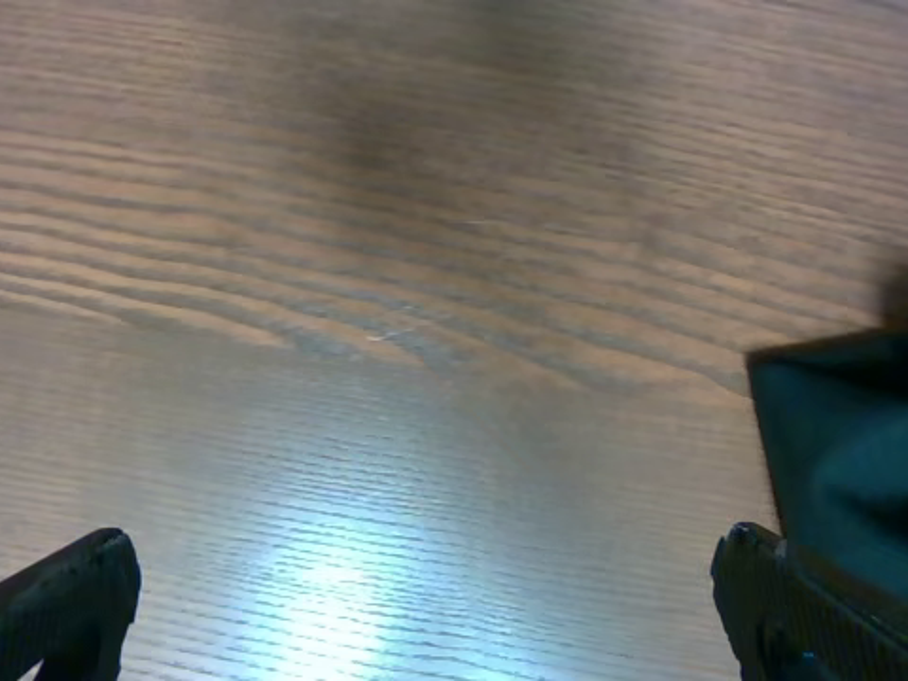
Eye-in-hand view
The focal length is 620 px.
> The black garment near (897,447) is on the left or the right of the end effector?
Right.
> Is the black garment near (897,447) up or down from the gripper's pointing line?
Down.
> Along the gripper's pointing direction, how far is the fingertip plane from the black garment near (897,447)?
5.2 in.
